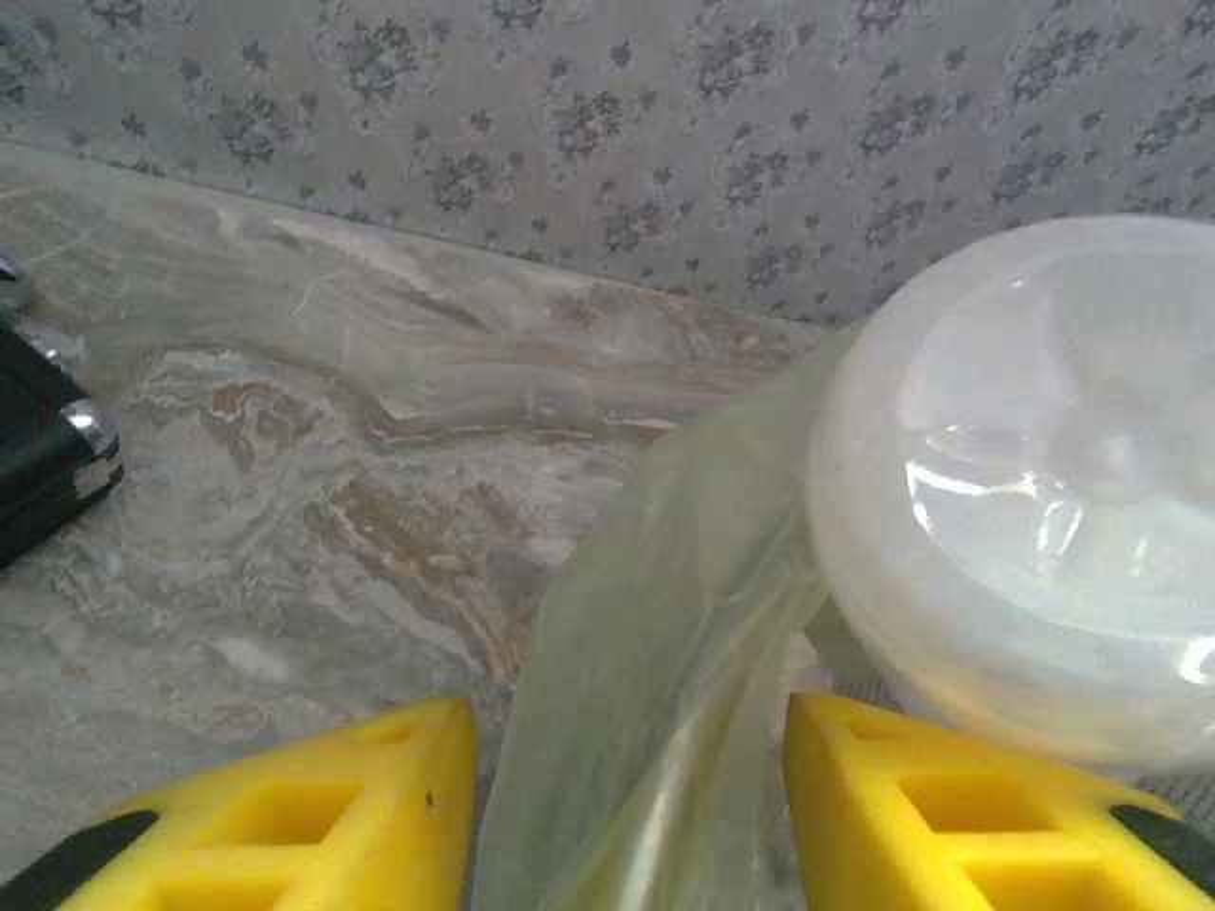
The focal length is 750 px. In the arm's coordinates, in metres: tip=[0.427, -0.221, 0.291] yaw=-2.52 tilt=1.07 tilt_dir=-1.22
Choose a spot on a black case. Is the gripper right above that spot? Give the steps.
Black case: at (61, 454)
Going straight down, the gripper lands at: (339, 861)
Offset right in the image: about -0.131 m
Offset up in the image: about 0.125 m
Image right, in the arm's axes = (cos(yaw), sin(yaw)) = (cos(-2.52), sin(-2.52)) = (-0.813, -0.582)
Image up, in the arm's axes = (-sin(yaw), cos(yaw)) = (0.582, -0.813)
Move = offset right * image right + offset up * image up = -0.131 * (-0.813, -0.582) + 0.125 * (0.582, -0.813) = (0.179, -0.025) m
New position = tip + move = (0.427, -0.221) + (0.179, -0.025) = (0.606, -0.246) m
Length of the move = sqrt(0.179^2 + (-0.025)^2) = 0.181 m
Lined up (within 0.02 m)? 0.181 >= 0.02, so no
